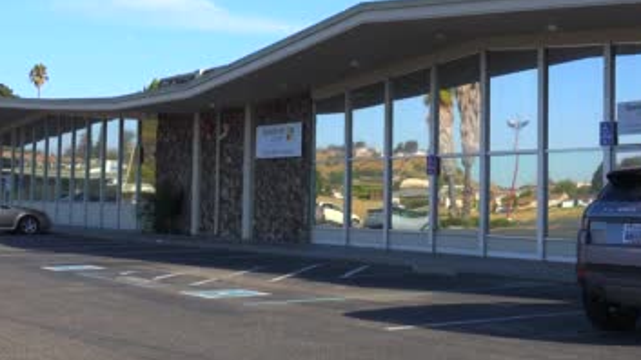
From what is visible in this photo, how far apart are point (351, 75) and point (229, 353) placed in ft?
54.4

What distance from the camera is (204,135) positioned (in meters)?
31.9

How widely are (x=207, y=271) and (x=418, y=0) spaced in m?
5.99

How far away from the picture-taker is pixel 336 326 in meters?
10.5

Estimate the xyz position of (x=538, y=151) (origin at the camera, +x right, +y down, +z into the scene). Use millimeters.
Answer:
(4237, -547, 19373)

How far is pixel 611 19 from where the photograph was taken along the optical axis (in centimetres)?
1682

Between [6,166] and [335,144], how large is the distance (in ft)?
88.5

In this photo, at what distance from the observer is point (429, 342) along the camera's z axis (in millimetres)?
9418

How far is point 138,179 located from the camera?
1387 inches

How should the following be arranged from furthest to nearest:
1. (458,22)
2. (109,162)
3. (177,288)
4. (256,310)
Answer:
(109,162)
(458,22)
(177,288)
(256,310)

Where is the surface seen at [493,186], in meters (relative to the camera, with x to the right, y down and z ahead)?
(3.56, 0.13, 20.60)

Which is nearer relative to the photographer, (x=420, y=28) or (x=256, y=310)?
(x=256, y=310)

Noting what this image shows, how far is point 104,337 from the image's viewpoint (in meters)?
9.76

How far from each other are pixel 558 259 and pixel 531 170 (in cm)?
190

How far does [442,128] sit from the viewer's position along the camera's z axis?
871 inches

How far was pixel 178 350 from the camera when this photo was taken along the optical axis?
29.5 ft

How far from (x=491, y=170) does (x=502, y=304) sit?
824 centimetres

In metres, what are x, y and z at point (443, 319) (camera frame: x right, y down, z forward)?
(1.38, 1.55, 11.18)

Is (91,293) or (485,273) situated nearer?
(91,293)

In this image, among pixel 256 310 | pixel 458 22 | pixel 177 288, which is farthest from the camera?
pixel 458 22

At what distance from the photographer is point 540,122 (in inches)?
761

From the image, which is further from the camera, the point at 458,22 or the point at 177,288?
the point at 458,22

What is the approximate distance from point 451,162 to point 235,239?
9525 millimetres
